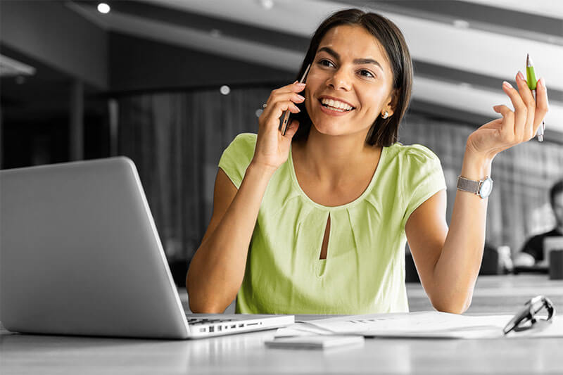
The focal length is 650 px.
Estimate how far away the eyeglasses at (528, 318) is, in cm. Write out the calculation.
Opposite edges: (503, 333), (552, 303)
Actual size ≈ 6.3 cm
Size in pixels = √((552 - 503)² + (333 - 303)²) = 57 px
Depth = focal length × actual size / size in pixels = 650 × 6.3 / 57 = 71.8 cm
